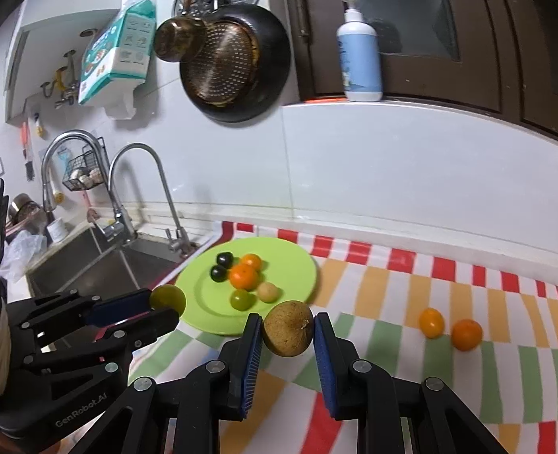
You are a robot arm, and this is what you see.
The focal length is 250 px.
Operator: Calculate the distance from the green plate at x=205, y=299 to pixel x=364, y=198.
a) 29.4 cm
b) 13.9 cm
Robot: a) 29.4 cm
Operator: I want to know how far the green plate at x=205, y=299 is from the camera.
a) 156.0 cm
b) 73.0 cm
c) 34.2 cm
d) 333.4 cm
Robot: c) 34.2 cm
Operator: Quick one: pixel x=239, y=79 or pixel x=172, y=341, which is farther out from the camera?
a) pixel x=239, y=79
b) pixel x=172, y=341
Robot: a) pixel x=239, y=79
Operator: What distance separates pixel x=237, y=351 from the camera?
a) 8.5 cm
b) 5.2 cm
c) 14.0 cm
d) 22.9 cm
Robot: a) 8.5 cm
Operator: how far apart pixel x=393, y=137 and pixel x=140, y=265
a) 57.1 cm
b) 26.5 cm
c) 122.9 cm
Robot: a) 57.1 cm
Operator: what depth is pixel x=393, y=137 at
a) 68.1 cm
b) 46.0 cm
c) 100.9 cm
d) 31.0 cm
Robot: d) 31.0 cm
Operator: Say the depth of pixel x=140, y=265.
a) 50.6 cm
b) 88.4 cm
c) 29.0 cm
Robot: a) 50.6 cm
